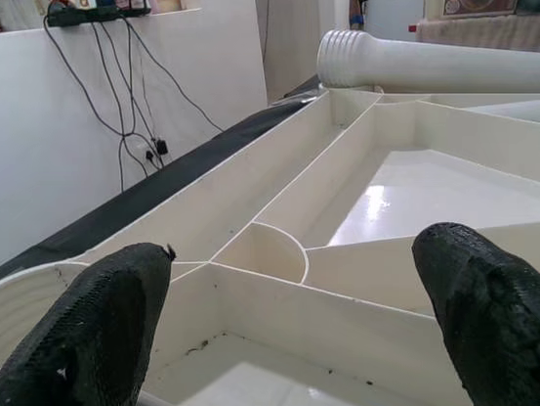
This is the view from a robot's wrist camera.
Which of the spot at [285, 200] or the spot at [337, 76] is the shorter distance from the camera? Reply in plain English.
The spot at [285, 200].
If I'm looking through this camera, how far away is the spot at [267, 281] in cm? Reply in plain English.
The spot at [267, 281] sits about 14.3 cm away.
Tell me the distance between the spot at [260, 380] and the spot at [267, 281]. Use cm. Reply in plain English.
I get 3.6 cm.
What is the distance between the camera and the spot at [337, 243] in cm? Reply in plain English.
The depth is 18.6 cm.
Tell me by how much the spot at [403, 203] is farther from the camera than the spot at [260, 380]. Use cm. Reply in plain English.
7.5 cm farther.
